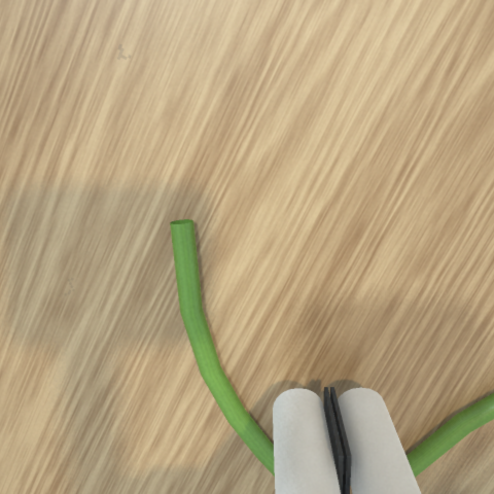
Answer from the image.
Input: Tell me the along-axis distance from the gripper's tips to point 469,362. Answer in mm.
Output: 10 mm.
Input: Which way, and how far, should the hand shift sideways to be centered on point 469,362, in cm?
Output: 4.1 cm right.
